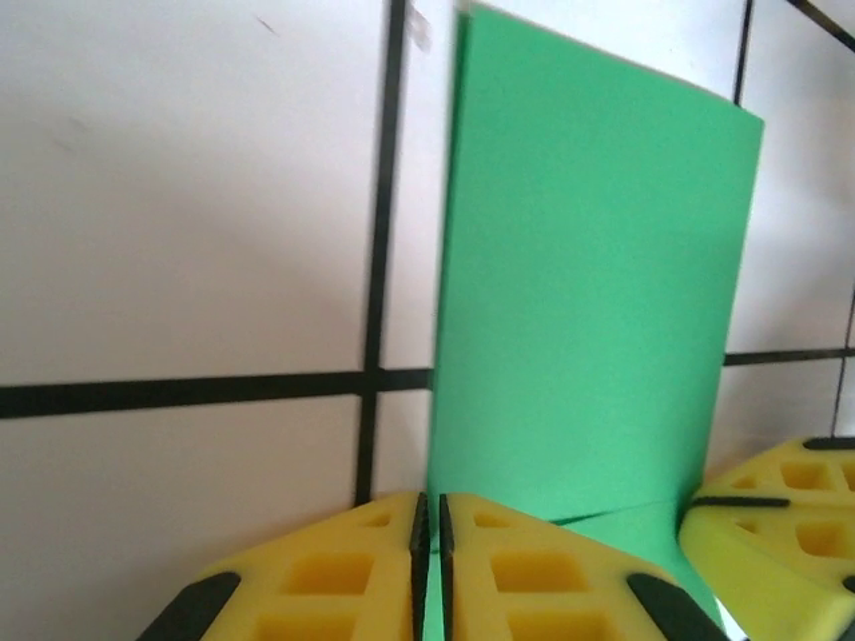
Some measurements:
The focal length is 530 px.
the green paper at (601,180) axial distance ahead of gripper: 0.043 meters
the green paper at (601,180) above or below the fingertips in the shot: above
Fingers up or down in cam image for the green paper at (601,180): up
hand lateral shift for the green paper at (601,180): 0.035 meters to the right
